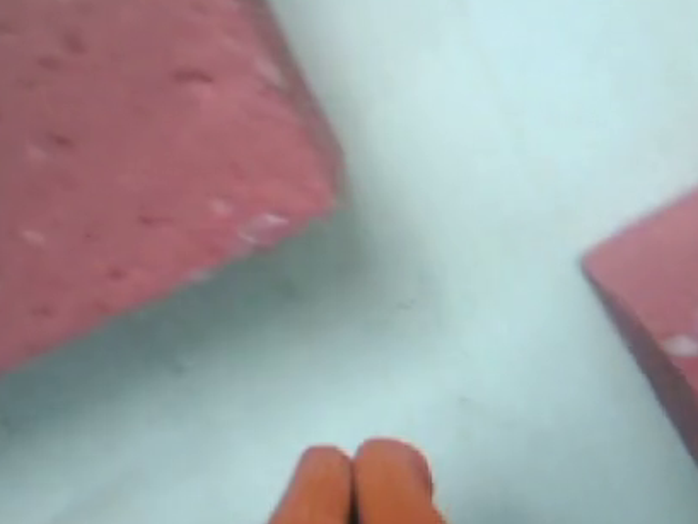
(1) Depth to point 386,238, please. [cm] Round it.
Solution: 16 cm.
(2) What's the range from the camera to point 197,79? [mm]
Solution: 96 mm.
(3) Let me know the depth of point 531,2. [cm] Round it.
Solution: 15 cm.
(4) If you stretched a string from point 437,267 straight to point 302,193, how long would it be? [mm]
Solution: 64 mm.
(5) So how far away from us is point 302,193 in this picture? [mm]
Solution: 101 mm.
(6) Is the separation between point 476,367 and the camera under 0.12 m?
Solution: No.
